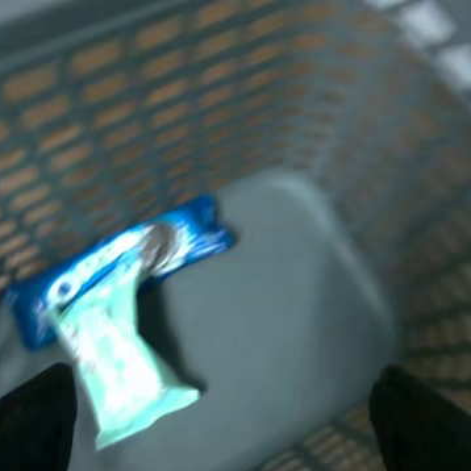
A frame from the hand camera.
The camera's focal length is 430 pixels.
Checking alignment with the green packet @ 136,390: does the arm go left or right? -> left
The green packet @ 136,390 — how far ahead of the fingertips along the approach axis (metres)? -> 0.180 metres
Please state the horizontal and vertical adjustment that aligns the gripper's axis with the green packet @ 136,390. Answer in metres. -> left: 0.069 metres; down: 0.186 metres
